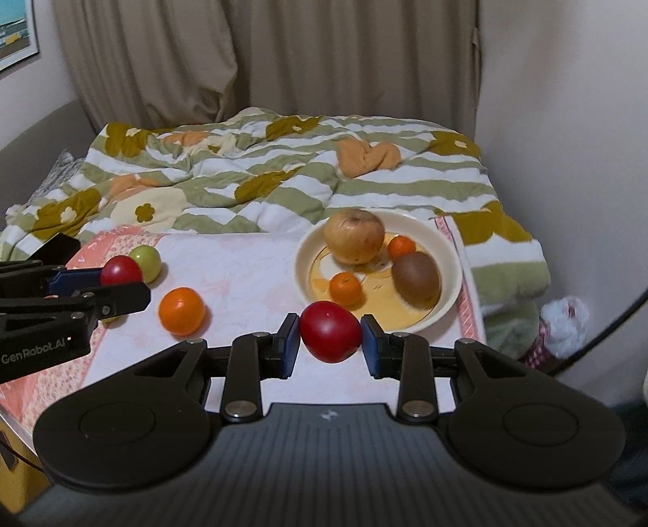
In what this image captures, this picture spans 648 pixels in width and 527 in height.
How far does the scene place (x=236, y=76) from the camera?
1.25 meters

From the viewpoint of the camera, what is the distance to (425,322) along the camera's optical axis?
11.12 inches

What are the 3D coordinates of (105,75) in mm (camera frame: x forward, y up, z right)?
(1122, 967, -1231)

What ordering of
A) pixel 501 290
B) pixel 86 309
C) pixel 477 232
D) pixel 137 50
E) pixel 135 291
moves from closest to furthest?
1. pixel 86 309
2. pixel 135 291
3. pixel 501 290
4. pixel 477 232
5. pixel 137 50

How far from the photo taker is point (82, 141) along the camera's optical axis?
124.0 cm

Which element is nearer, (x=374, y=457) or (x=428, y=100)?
(x=374, y=457)

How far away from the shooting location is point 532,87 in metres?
0.69

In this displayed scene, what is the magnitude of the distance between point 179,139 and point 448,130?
113.2 cm

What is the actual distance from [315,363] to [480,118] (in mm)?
1305

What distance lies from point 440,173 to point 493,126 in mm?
452

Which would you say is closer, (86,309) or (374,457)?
(374,457)

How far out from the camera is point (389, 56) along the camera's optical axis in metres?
1.17

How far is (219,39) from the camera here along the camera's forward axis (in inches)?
41.13

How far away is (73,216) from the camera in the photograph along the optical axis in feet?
2.78

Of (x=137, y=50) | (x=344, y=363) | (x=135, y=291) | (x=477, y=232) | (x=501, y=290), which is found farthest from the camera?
(x=137, y=50)

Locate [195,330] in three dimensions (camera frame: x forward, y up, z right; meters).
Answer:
(0.330, -0.098, -0.158)

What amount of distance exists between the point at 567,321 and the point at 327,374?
0.65 m

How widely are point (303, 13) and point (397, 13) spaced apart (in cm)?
41.6

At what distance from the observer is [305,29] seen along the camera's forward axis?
3.646 ft

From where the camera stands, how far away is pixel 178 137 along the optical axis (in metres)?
1.09

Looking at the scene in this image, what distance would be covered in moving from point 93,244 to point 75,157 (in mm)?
1310

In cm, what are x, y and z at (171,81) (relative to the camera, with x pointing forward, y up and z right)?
(117.9, 82.7, -76.6)

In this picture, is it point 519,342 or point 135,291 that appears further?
point 519,342
